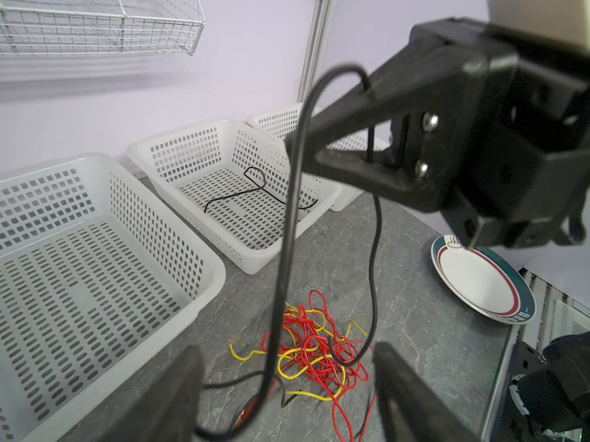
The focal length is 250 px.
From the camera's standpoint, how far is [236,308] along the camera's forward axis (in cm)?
38.5

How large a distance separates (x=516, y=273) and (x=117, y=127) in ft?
2.882

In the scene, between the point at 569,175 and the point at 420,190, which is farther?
the point at 420,190

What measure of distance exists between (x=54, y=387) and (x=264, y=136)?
1.638 ft

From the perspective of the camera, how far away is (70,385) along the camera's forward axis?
275 mm

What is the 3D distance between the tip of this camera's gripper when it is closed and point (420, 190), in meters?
0.091

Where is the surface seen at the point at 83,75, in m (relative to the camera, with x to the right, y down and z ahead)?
(-0.369, -0.238, 0.414)

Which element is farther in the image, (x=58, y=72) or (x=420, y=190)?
(x=58, y=72)

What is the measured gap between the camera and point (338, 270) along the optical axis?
48.0 centimetres

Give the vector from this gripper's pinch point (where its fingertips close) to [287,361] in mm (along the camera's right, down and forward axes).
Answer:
(-6, 134, 257)

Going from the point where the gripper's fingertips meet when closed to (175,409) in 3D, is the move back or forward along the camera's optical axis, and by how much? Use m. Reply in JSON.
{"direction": "back", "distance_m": 0.022}

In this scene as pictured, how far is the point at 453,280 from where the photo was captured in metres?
0.523

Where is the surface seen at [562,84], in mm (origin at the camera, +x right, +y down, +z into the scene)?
(80, -38, 78)

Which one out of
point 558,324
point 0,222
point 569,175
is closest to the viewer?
point 569,175

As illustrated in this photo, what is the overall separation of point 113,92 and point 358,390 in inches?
24.89

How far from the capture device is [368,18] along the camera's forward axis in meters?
0.629

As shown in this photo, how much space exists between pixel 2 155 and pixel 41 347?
1.050 feet

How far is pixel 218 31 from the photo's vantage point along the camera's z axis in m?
0.533

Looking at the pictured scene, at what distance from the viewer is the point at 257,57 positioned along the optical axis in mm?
635

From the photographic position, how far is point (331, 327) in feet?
1.305

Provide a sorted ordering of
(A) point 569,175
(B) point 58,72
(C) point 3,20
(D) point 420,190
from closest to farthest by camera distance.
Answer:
(A) point 569,175
(D) point 420,190
(C) point 3,20
(B) point 58,72

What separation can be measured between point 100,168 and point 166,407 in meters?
0.470

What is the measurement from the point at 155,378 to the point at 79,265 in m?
0.209

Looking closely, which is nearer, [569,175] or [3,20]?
[569,175]

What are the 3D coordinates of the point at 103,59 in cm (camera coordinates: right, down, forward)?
(-34.1, -26.9, 42.3)

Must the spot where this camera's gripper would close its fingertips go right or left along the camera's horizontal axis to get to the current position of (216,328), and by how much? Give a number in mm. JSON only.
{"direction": "left", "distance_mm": 110}

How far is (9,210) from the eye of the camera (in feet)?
1.127
